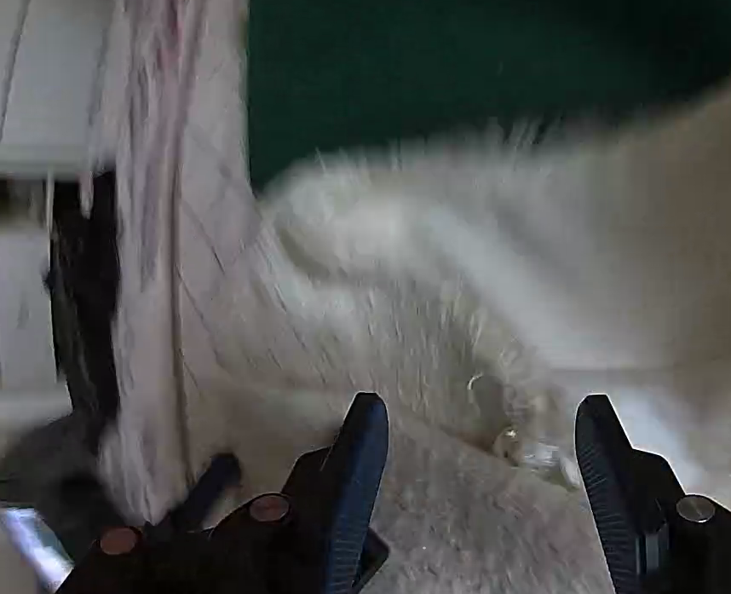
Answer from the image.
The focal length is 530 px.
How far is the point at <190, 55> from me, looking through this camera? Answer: 32.7 cm or so.
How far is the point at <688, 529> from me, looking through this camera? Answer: 6.5 cm or so.
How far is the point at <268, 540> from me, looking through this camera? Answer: 7.5 cm or so.
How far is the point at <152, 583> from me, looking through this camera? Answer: 7.0 cm or so.
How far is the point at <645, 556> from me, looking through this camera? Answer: 6.6 cm or so.
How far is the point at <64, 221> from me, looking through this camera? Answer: 63.0 cm or so.
